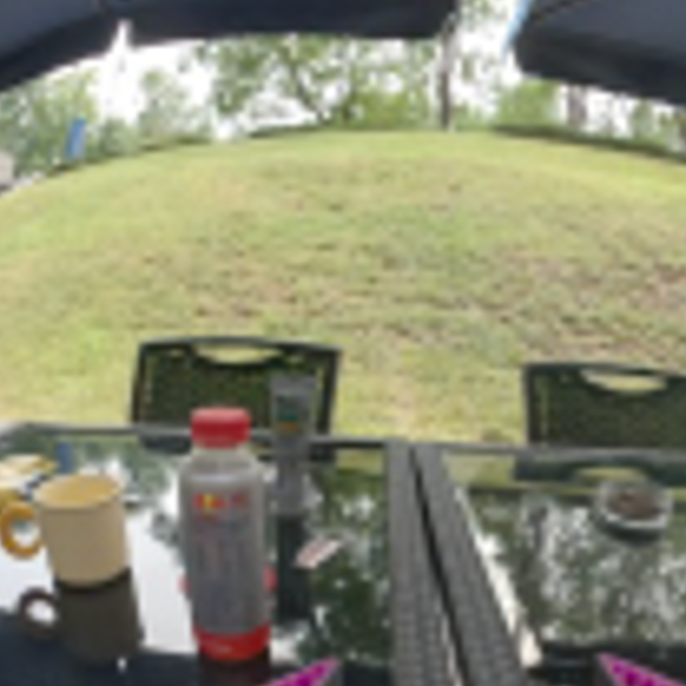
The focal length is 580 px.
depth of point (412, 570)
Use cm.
52.1cm from the camera.
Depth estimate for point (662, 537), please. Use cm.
Its depth is about 59.5cm.
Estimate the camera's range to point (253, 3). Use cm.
The depth is 172.8cm.
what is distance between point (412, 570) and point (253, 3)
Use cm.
Best guess: 190.2cm.
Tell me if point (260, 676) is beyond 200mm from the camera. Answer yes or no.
yes
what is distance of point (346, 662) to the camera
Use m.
Approximately 0.375m.
